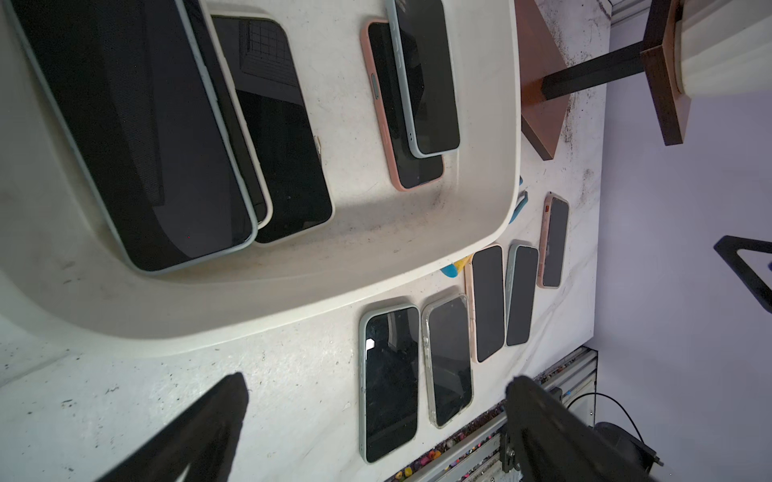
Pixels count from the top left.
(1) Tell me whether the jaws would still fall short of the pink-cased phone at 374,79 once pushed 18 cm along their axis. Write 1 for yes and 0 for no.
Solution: 1
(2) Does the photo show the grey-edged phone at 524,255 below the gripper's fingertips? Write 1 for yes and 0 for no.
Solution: 0
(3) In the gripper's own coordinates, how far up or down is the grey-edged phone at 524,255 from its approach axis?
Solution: 13.2 cm down
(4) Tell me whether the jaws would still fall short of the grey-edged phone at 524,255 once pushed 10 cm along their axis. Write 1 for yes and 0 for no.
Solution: 1
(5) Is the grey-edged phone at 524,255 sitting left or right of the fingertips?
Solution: right
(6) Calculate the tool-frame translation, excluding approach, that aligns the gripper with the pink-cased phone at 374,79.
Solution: 0.5 cm left / 9.7 cm up
